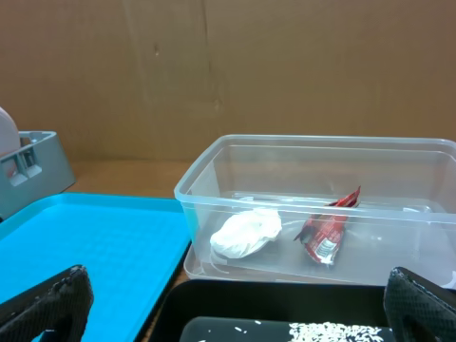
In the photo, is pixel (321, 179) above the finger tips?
Yes
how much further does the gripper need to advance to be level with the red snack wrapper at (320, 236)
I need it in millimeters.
177mm
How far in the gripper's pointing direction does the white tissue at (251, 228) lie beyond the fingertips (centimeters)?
22.8cm
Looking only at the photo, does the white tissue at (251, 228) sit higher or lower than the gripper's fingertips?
Higher
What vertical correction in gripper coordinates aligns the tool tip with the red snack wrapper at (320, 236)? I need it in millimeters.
113mm down
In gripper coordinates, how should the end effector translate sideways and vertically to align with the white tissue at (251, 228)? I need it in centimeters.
1.5cm right, then 14.1cm down
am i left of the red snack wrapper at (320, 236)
Yes
